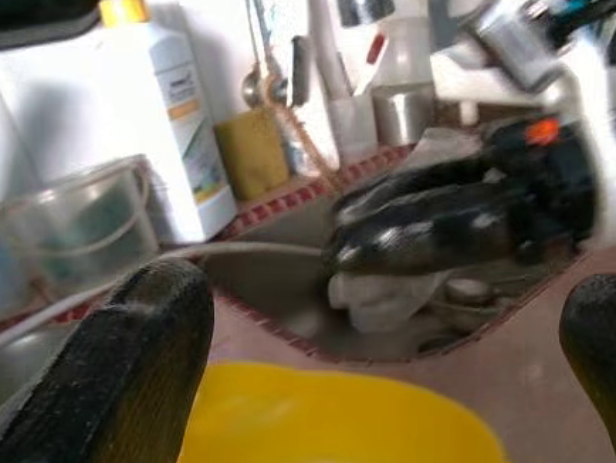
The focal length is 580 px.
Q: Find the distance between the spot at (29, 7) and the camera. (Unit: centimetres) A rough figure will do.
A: approx. 50 cm
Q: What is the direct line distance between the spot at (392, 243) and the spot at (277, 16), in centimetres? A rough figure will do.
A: approx. 48 cm
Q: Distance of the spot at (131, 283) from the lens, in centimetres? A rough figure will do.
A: approx. 9 cm
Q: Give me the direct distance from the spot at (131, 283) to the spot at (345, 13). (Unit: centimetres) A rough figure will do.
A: approx. 48 cm
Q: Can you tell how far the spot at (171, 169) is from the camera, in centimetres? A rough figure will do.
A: approx. 54 cm
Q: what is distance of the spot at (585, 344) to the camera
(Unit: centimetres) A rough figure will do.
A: approx. 9 cm
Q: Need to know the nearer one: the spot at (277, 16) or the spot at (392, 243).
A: the spot at (392, 243)
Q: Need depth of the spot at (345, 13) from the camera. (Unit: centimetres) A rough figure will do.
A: approx. 52 cm
